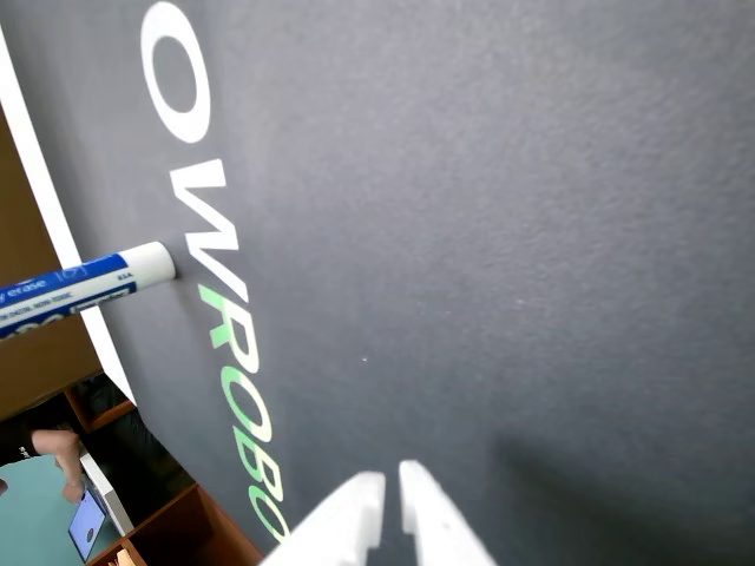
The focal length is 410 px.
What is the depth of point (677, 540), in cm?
7.4
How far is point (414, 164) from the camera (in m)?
0.081
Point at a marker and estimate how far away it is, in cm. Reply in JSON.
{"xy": [87, 283], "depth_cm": 15.9}
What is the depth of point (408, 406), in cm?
11.1
